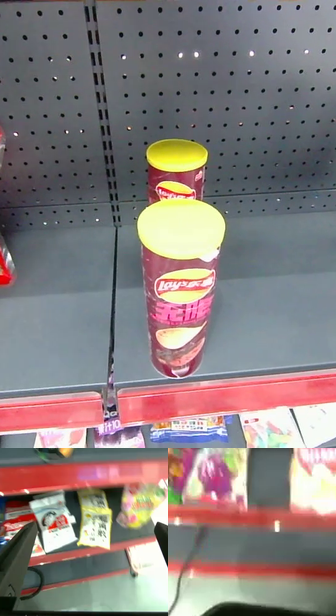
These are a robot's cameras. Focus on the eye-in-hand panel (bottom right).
Is the spot at (185, 583) less than 300 centimetres from the camera? Write 1 for yes and 0 for no.
1
how far the spot at (185, 583) from the spot at (257, 573)
Use cm.
20 centimetres.
Please tell me the depth of the spot at (199, 593) as seen from the camera. Use cm.
106 centimetres.
How far away does the spot at (250, 456) sit from the point where this was shot (cm)?
62 centimetres.
Say which is nearer to the lens: the spot at (257, 573) or the spot at (268, 458).
The spot at (268, 458).
Which is at less depth: the spot at (311, 497) or the spot at (169, 609)?
The spot at (311, 497).
